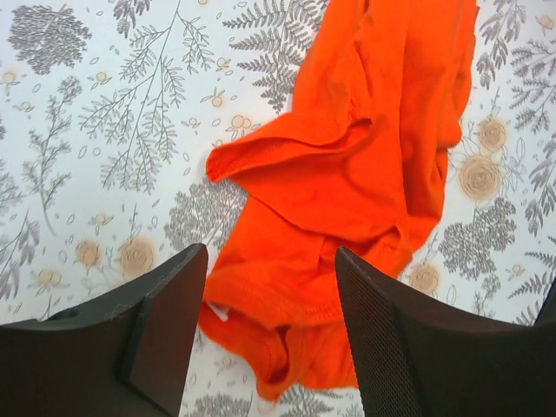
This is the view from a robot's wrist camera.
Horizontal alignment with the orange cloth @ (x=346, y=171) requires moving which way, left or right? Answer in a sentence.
The orange cloth @ (x=346, y=171) lies to the gripper's right.
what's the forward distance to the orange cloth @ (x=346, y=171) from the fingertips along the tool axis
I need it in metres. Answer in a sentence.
The axial distance from the jaws to the orange cloth @ (x=346, y=171) is 0.116 m.
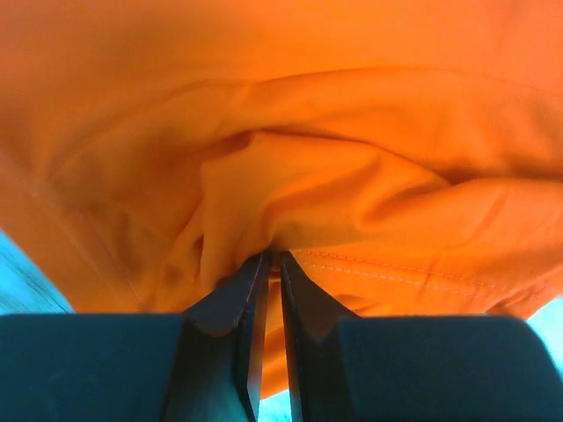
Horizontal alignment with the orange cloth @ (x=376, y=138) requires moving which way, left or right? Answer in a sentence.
The orange cloth @ (x=376, y=138) lies to the gripper's right.
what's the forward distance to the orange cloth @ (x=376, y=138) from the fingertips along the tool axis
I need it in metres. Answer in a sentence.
The axial distance from the jaws to the orange cloth @ (x=376, y=138) is 0.019 m.
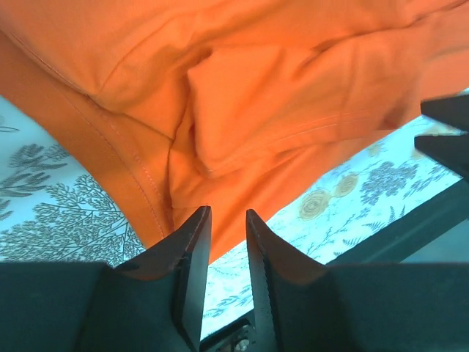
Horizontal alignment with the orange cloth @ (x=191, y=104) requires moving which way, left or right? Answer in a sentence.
The orange cloth @ (x=191, y=104) lies to the gripper's left.
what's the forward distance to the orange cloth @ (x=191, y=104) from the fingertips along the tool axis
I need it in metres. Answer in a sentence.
The axial distance from the jaws to the orange cloth @ (x=191, y=104) is 0.050 m.
